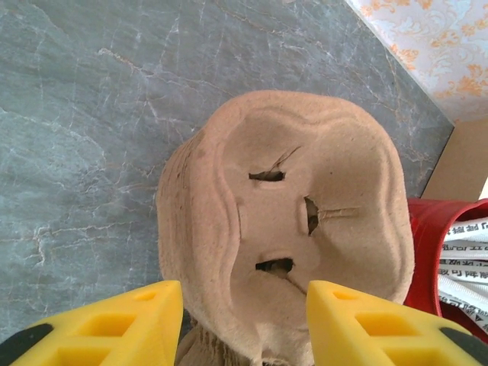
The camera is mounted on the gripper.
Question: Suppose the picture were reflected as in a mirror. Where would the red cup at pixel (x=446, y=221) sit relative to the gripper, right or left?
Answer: left

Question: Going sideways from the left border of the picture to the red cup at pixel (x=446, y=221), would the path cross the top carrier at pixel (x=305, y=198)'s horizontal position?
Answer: yes

